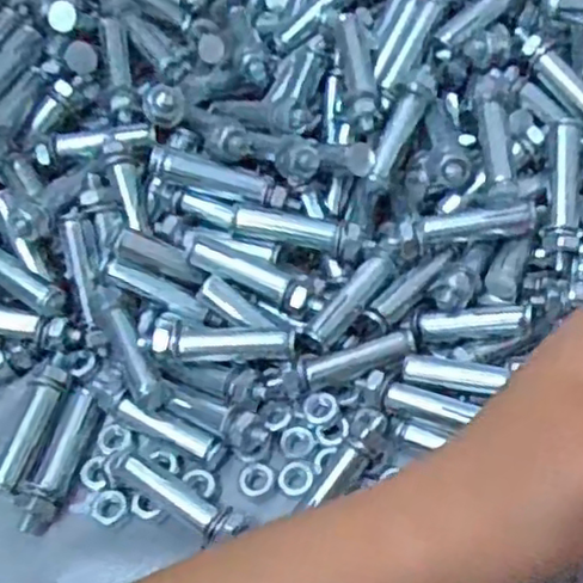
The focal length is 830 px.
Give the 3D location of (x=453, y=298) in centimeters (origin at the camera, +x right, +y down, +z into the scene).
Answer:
(6.0, 0.3, 30.1)

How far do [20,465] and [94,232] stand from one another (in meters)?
0.093

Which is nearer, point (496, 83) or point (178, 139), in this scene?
point (496, 83)

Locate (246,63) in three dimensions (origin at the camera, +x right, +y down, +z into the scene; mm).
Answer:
(-18, -98, 380)

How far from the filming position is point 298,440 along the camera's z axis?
30.1 centimetres

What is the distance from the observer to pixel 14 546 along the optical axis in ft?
0.974

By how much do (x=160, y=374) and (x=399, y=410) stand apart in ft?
0.294

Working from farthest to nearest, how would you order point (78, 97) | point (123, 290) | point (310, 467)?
point (78, 97), point (123, 290), point (310, 467)

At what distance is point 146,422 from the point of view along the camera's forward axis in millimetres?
307

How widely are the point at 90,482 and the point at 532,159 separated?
0.205 metres

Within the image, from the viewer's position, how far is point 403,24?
0.358m

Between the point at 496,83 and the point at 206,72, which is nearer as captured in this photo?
the point at 496,83

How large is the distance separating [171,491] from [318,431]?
5.6 centimetres

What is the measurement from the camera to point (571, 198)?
303 millimetres

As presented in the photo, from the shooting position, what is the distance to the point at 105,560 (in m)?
0.294

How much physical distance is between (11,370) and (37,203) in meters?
0.065

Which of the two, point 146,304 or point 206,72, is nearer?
point 146,304

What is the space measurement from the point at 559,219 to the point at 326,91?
0.381 feet

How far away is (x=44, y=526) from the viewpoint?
298 mm

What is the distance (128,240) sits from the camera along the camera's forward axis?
0.329 meters

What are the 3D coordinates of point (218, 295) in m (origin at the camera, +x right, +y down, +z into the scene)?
(-0.027, 0.002, 0.319)

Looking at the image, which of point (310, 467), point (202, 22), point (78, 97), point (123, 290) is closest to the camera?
point (310, 467)

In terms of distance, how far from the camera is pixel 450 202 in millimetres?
325
